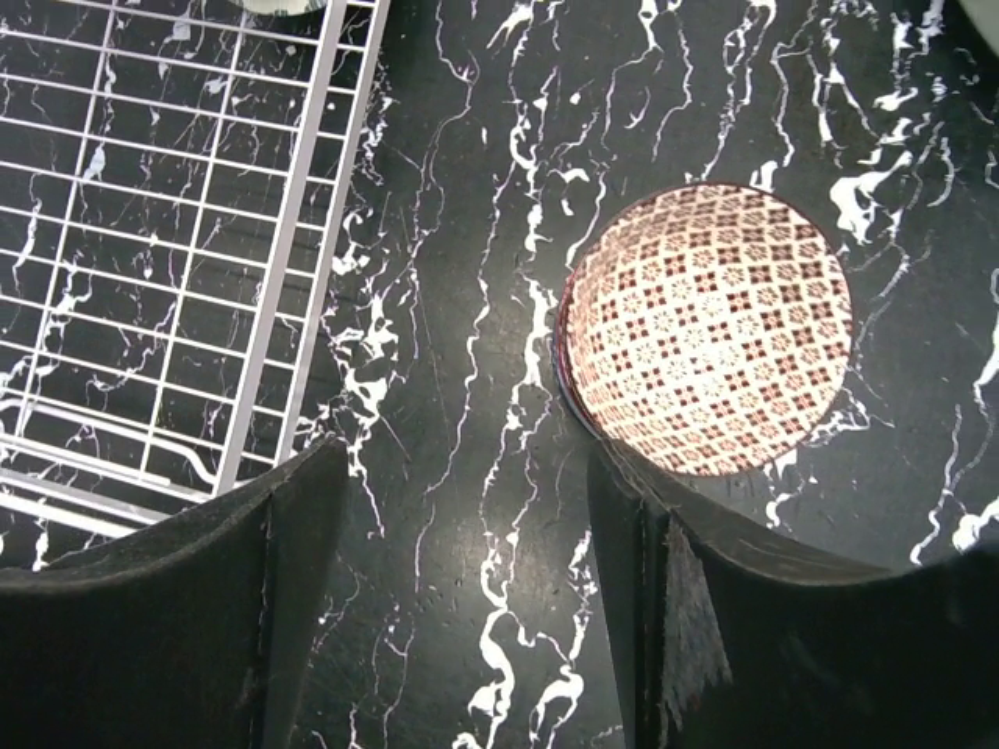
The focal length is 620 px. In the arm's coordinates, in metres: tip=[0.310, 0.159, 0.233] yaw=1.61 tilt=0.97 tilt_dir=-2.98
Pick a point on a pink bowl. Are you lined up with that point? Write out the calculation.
Pink bowl: at (711, 328)
Spot straight below the gripper: (541, 436)
Gap right in the picture ≈ 0.083 m
Gap up in the picture ≈ 0.049 m
Picture right, in the arm's axes = (cos(yaw), sin(yaw)) = (cos(1.61), sin(1.61)) = (-0.039, 0.999)
Picture up, in the arm's axes = (-sin(yaw), cos(yaw)) = (-0.999, -0.039)
Move = gap right × picture right + gap up × picture up = 0.083 × (-0.039, 0.999) + 0.049 × (-0.999, -0.039) = (-0.052, 0.081) m
Target = tip + move = (0.310, 0.159) + (-0.052, 0.081) = (0.258, 0.240) m
Length of the move = √((-0.052)² + 0.081²) = 0.096 m
Lined up (within 0.02 m)? 0.096 ≥ 0.02, so no
